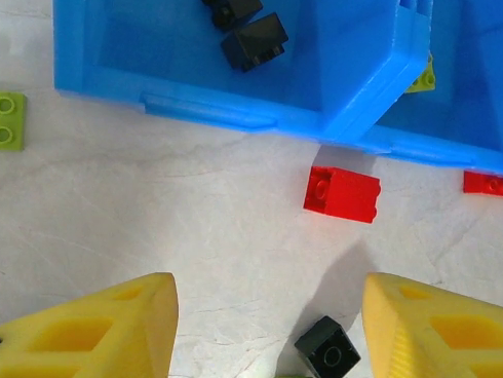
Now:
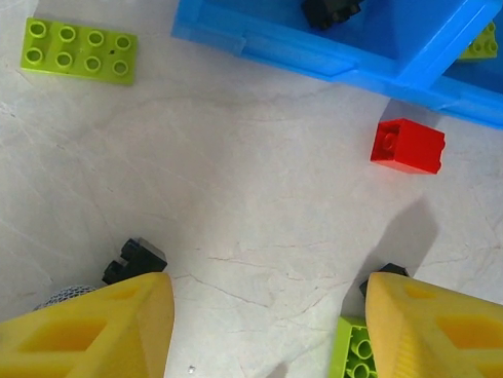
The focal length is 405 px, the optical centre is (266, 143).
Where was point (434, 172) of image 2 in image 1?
[369, 220]
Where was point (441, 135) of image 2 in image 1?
[376, 180]
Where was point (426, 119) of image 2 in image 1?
[362, 160]
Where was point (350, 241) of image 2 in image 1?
[284, 296]
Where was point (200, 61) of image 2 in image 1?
[105, 115]
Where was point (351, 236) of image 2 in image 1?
[285, 291]
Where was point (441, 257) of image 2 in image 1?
hidden
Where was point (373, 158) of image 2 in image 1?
[306, 205]
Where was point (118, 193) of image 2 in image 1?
[12, 275]
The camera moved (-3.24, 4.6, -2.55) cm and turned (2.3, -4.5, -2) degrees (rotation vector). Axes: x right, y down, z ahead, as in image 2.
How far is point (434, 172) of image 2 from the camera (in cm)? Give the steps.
In image 1: (369, 220)
Lens distortion: small
Without the rotation = (369, 220) rotated by (-2.3, 4.5, 2) degrees = (402, 243)
Shift in y = 243 − 172 = 71 px
Pixels from centre = 243 − 143 = 100 px
Depth = (focal length × move down − pixels from centre × move ahead) ÷ shift = (405 × 4.6 − 100 × (-2.55)) ÷ 71 = (1863 − (-255)) ÷ 71 = 2118 ÷ 71 = 29.8 cm
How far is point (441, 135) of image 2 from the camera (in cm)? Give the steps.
In image 1: (376, 180)
Lens distortion: small
Without the rotation = (376, 180) rotated by (-2.3, 4.5, 2) degrees = (410, 202)
Shift in y = 202 − 135 = 67 px
Pixels from centre = 202 − 143 = 59 px
Depth = (focal length × move down − pixels from centre × move ahead) ÷ shift = (405 × 4.6 − 59 × (-2.55)) ÷ 67 = (1863 − (-150.45)) ÷ 67 = 2013.45 ÷ 67 = 30.1 cm
